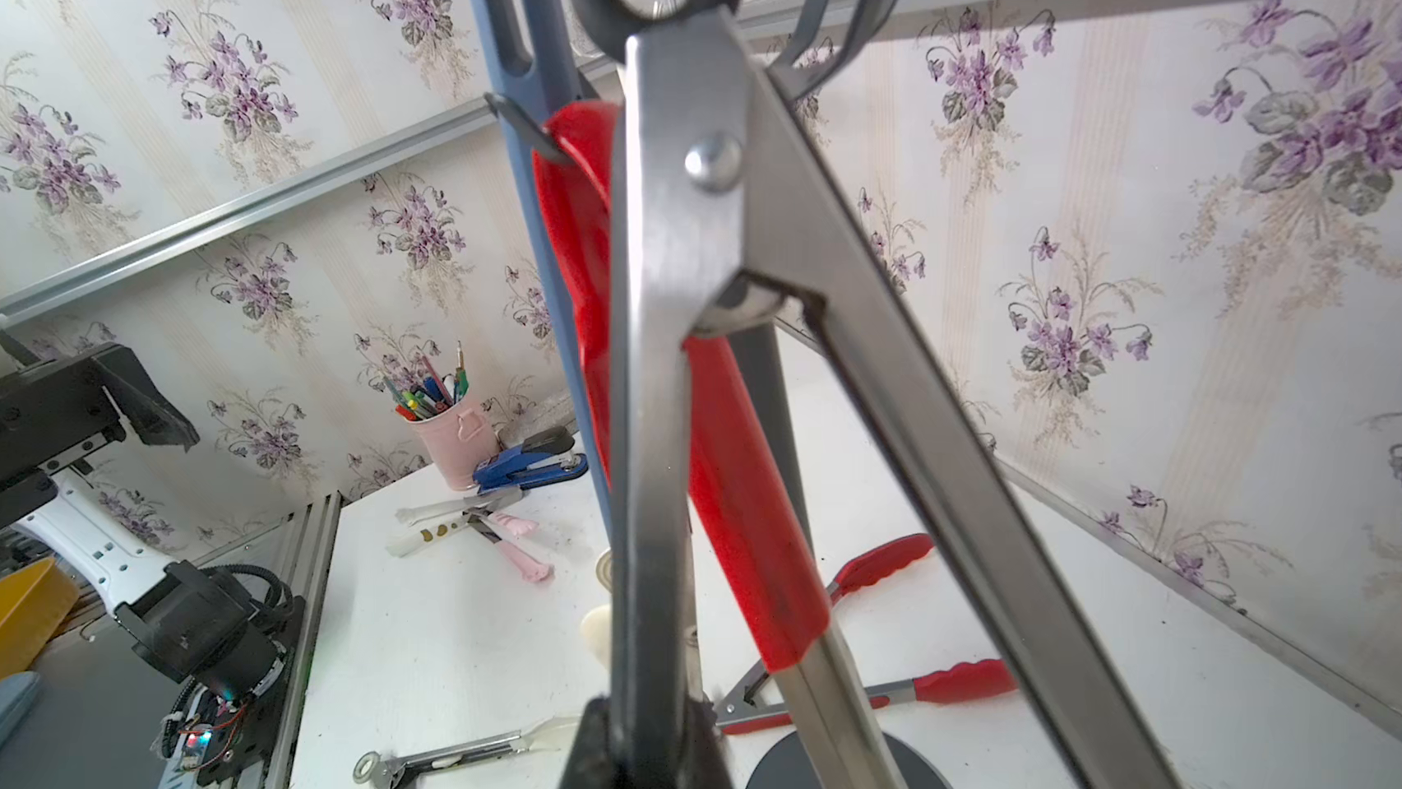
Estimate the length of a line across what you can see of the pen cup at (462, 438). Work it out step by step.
Actual size ~ 8.7 cm
Opposite edges: (432, 458), (489, 421)
Apparent size = sqrt((489 - 432)**2 + (458 - 421)**2) = 68 px
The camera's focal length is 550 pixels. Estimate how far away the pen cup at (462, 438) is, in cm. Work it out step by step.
Depth = focal length * actual size / apparent size = 550 * 8.7 / 68 = 70.4 cm
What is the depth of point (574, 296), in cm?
12.4
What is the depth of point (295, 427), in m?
0.821
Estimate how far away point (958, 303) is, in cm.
56.2
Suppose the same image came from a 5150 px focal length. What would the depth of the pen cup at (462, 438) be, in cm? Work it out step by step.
Depth = focal length * actual size / apparent size = 5150 * 8.7 / 68 = 658.9 cm
